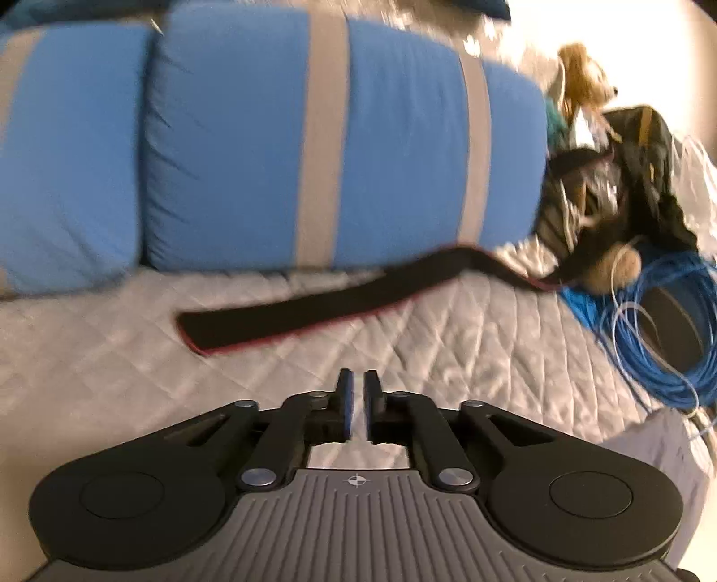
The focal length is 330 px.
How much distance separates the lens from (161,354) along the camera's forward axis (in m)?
0.250

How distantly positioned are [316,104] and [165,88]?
164 mm

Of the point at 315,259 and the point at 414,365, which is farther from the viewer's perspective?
the point at 315,259

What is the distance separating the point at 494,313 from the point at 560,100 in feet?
1.844

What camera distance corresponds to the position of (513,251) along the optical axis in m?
0.459

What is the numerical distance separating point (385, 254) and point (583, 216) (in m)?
0.377

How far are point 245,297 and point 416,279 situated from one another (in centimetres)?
19.3

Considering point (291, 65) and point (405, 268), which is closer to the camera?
point (291, 65)

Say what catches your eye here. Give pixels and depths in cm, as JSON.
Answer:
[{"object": "black bag", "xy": [628, 179], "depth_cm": 43.1}]

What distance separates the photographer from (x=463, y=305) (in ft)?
1.237

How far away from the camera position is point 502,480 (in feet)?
0.184

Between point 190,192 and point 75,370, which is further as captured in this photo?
point 190,192

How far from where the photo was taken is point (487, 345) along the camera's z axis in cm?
34.4

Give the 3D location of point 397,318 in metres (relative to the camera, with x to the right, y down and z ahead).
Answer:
(0.045, 0.018, 0.359)

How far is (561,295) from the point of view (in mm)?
474

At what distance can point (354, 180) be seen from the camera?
35.1 cm

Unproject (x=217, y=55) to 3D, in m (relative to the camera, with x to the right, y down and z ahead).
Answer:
(-0.140, -0.250, 0.249)

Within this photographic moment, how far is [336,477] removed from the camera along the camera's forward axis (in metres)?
0.061
